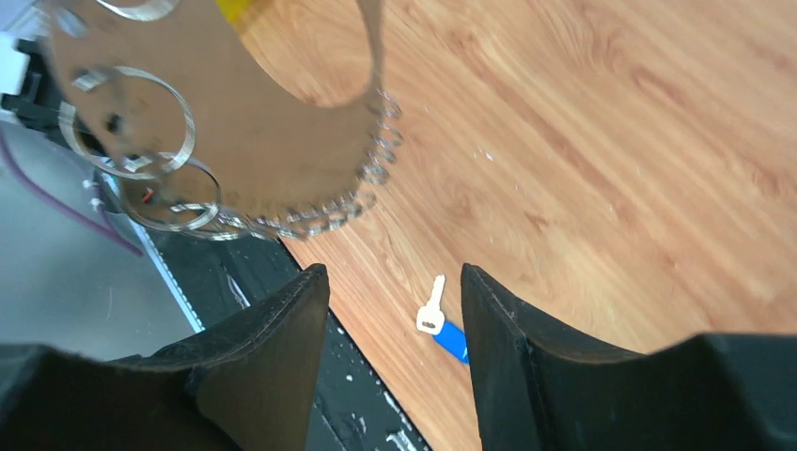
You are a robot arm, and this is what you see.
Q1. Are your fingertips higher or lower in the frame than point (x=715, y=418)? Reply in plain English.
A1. The fingertips are higher in the frame.

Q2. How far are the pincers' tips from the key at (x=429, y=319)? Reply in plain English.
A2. The key at (x=429, y=319) is 233 millimetres away.

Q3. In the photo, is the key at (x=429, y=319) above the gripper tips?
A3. No.

